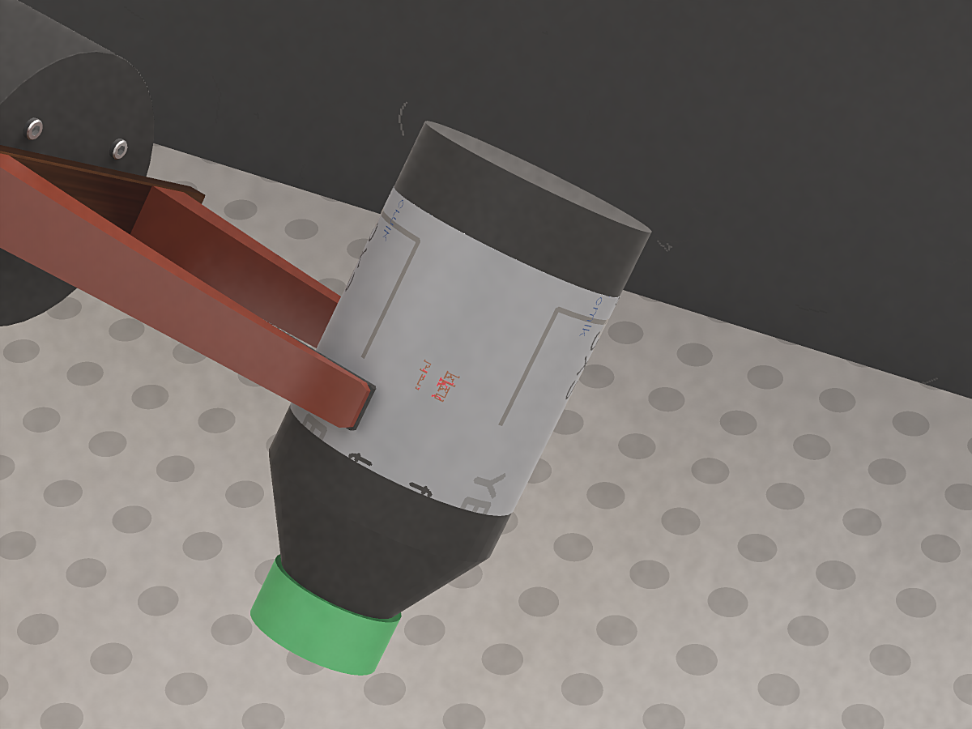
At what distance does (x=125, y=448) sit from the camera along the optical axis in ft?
2.336

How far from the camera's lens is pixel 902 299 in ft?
2.383

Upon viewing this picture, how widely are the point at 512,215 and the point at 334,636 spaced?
98mm

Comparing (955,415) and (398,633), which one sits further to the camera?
(955,415)

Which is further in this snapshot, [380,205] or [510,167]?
[380,205]

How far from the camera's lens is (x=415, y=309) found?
1.441ft

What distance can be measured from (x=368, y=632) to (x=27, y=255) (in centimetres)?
10.7

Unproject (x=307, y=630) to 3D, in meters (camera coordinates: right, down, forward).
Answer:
(-0.037, 0.056, 0.460)

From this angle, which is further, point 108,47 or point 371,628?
point 108,47

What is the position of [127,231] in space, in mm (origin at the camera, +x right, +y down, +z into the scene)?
(-87, -32, 531)

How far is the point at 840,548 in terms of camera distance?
0.684 m

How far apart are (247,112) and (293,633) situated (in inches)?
15.01

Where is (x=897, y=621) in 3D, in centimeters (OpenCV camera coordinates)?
(12.4, 7.8, 66.2)

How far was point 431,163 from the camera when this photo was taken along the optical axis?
1.453 feet

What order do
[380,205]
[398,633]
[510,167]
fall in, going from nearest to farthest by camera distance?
[510,167]
[398,633]
[380,205]

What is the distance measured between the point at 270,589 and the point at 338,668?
2.2 centimetres

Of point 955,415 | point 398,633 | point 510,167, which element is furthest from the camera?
point 955,415

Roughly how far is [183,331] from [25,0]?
0.413 meters

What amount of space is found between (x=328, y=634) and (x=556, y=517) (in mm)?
239

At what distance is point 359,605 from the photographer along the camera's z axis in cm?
45.9

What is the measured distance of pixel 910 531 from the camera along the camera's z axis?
0.691 meters

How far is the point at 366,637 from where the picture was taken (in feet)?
1.519

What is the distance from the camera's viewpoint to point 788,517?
694 millimetres
